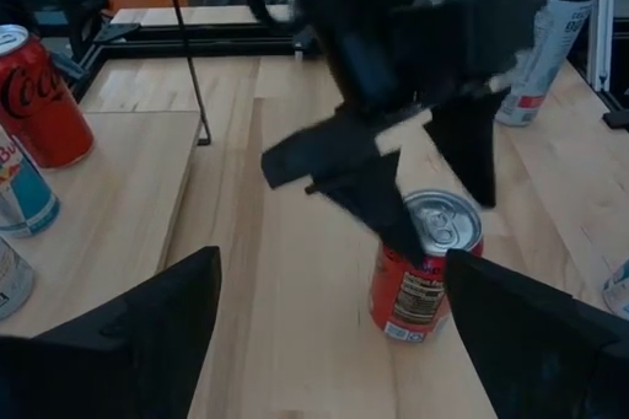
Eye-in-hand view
the red can located at <14, 79> horizontal offset from tool tip	Left 25.3cm.
the silver can located at <559, 19> horizontal offset from tool tip	Right 24.3cm.
fingertips to the red can located at <14, 79> along approach axis	24.2cm.
depth to the silver can located at <559, 19>	39.7cm.
in-hand camera vertical offset from the gripper axis to the silver can located at <559, 19>	Up 9.3cm.
